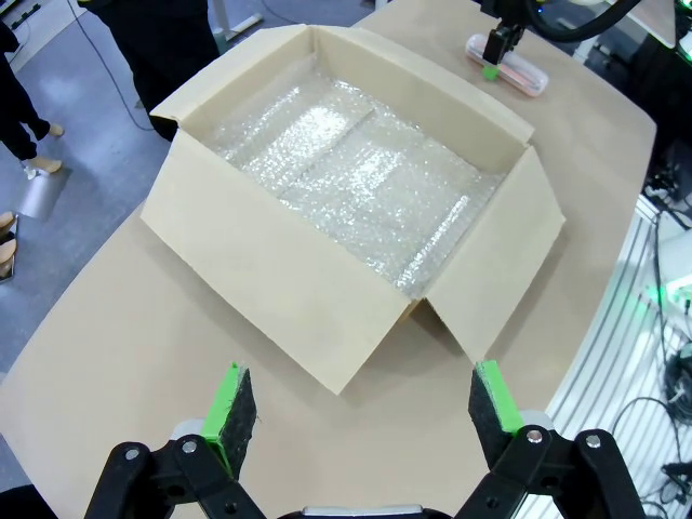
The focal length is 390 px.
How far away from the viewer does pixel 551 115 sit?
0.583m

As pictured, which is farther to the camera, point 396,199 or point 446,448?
point 396,199

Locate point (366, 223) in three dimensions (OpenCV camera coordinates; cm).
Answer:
(2.5, -5.3, 48.8)

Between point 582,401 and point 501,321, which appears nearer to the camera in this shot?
point 501,321

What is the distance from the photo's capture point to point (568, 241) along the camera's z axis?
49.9cm

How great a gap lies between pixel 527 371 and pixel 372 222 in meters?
0.270

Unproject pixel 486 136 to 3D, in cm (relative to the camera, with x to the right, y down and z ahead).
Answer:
(18.5, -17.0, 47.6)

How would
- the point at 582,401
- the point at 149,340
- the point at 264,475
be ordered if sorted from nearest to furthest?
the point at 264,475, the point at 149,340, the point at 582,401

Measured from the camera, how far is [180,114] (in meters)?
0.449

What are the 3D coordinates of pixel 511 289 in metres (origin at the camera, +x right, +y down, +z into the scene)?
(0.191, 0.027, 0.423)

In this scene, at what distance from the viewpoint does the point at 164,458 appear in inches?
3.54

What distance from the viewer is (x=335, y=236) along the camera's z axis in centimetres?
47.9

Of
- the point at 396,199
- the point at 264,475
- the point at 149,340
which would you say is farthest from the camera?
the point at 396,199

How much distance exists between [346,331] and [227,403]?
0.902 ft

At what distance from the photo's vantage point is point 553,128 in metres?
0.572

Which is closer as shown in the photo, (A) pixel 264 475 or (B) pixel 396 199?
(A) pixel 264 475

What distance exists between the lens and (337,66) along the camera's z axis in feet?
1.804

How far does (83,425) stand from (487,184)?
62.9 cm

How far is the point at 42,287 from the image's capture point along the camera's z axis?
1.327 m

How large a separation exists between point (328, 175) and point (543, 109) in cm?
40.4

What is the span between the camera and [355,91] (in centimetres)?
55.4

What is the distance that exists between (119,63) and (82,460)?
2248mm

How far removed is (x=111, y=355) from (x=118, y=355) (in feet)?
0.033
